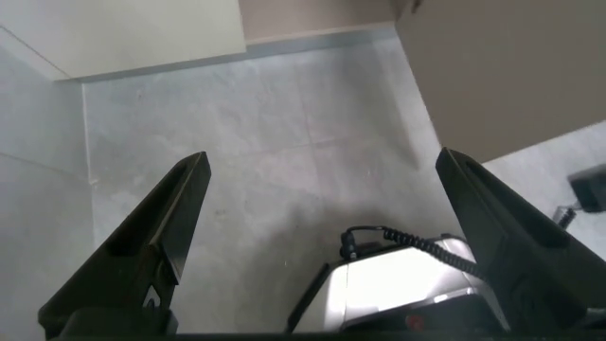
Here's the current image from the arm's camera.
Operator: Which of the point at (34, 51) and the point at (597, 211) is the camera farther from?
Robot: The point at (597, 211)
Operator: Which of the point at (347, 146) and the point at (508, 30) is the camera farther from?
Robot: The point at (347, 146)
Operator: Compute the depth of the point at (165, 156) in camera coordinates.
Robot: 76.8 cm
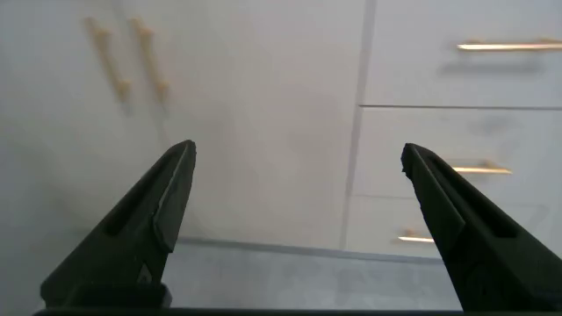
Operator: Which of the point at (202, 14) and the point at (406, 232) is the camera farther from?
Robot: The point at (406, 232)
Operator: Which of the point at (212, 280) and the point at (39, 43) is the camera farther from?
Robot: The point at (212, 280)
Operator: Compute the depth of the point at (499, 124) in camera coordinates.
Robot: 52.0 cm
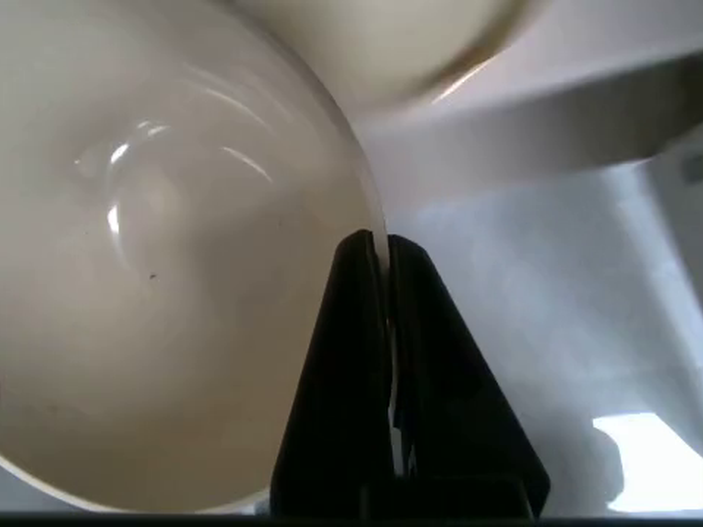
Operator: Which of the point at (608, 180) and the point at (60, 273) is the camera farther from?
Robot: The point at (608, 180)
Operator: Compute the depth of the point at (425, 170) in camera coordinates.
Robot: 52.8 cm
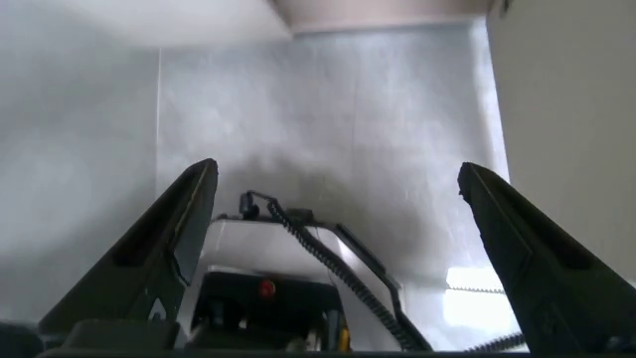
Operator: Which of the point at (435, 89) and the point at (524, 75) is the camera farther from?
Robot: The point at (435, 89)
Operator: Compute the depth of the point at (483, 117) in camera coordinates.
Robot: 69.8 cm
